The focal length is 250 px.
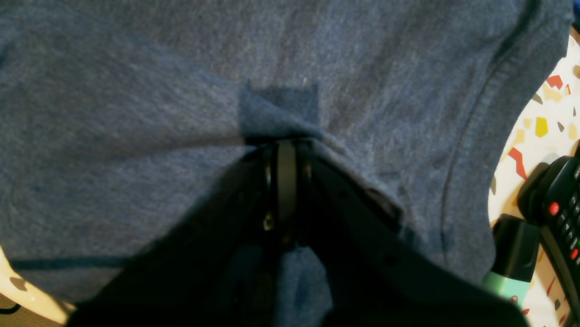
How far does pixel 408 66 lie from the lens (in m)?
0.117

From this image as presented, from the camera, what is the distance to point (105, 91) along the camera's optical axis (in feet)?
0.284

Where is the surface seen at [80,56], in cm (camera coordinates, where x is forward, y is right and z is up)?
(8.5, -7.3, 3.7)

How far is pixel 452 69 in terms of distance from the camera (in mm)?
123

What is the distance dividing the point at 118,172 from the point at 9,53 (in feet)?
0.173

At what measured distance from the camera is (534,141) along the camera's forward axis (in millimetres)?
154

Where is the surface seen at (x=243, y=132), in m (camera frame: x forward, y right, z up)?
(0.098, -0.019, 0.012)

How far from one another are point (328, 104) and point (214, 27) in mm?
55

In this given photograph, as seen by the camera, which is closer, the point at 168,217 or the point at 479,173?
the point at 168,217

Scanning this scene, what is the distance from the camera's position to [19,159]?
8.4cm

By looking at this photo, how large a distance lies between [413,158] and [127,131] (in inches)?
4.80

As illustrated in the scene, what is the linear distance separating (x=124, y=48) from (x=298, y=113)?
0.068 meters

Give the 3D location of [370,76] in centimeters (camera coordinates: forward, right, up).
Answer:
(11.3, 3.6, 4.0)

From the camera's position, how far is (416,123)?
12.0 centimetres

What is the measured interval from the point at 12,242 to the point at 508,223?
243 millimetres

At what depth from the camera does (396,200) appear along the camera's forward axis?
0.387 ft

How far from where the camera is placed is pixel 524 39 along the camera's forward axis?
0.131 m

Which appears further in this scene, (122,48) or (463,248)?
(463,248)

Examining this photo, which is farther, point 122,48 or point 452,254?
point 452,254

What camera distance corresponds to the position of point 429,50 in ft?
0.391

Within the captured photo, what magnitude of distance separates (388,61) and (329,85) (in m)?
0.032
